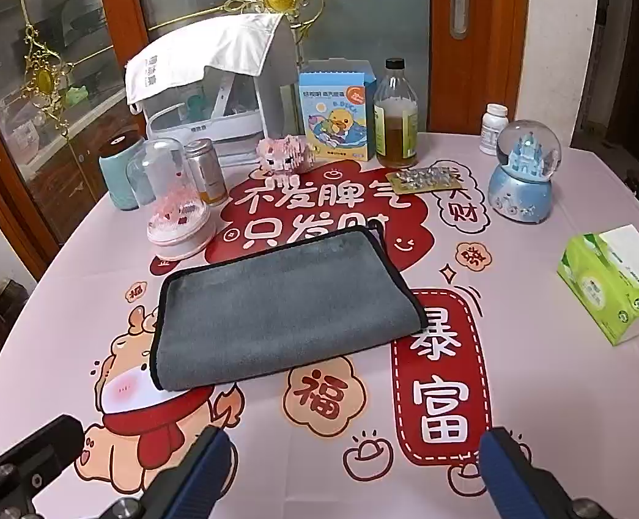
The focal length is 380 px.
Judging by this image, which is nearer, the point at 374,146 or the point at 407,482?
the point at 407,482

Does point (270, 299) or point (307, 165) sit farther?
point (307, 165)

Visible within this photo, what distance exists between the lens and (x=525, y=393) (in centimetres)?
31.6

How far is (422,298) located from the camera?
0.424 metres

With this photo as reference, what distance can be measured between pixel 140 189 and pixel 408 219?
389 millimetres

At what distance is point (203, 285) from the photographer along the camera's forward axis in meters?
0.471

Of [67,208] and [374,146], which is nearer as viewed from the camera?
[374,146]

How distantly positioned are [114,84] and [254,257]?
1966 mm

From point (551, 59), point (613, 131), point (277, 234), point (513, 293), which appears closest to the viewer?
point (513, 293)

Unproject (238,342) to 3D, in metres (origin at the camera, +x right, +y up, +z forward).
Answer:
(-0.087, -0.087, 0.387)

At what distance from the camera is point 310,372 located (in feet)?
1.208

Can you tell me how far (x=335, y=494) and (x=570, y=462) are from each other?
0.744 feet

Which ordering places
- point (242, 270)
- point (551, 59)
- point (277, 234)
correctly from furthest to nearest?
point (551, 59) → point (277, 234) → point (242, 270)

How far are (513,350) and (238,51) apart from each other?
1.987 feet

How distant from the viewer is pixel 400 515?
25.1 centimetres

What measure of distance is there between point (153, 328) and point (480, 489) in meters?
0.416

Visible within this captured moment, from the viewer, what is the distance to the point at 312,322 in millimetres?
398

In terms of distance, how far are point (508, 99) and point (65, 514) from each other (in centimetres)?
102.1

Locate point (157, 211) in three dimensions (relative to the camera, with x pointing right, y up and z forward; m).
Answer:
(-0.238, 0.078, 0.515)

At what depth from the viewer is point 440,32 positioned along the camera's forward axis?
64.3 centimetres

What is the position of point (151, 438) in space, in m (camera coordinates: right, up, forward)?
(-0.181, -0.177, 0.331)

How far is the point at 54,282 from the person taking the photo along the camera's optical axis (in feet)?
1.849

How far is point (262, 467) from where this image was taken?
298 mm
